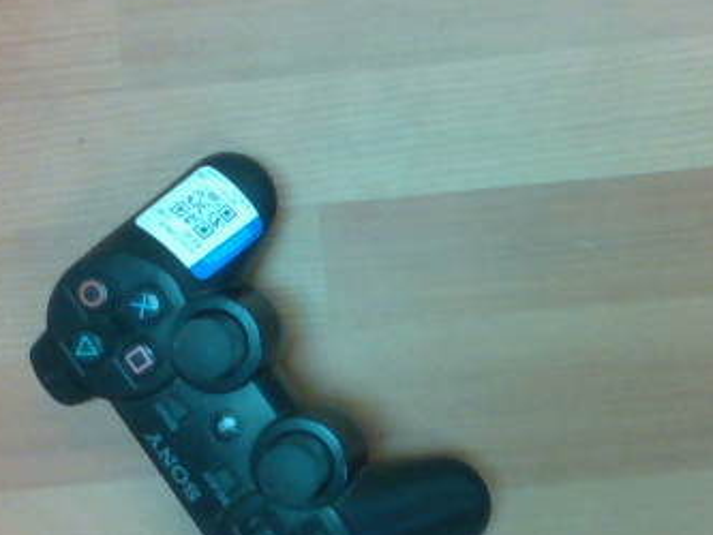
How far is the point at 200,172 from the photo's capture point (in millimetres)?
424

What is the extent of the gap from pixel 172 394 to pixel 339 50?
5.12 inches

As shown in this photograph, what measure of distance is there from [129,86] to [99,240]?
0.053m

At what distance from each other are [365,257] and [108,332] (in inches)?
3.56

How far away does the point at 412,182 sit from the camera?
44.1cm

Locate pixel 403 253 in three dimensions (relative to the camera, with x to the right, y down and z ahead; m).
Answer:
(0.016, -0.005, 0.441)

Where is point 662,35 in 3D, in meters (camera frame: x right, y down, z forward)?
(0.103, -0.078, 0.434)

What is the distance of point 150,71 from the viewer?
1.472 feet

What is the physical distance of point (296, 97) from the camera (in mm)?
445

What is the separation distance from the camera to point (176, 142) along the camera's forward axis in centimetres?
44.8

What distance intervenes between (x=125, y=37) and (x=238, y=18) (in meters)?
0.039

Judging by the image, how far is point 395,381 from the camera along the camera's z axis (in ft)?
1.445

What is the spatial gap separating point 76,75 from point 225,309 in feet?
0.359

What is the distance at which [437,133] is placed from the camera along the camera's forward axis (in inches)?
17.33

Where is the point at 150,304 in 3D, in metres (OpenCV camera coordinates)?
(-0.063, 0.012, 0.402)

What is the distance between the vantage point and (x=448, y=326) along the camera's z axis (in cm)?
43.9

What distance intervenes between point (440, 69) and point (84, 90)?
0.397 feet

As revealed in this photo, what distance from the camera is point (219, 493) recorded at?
40.6cm
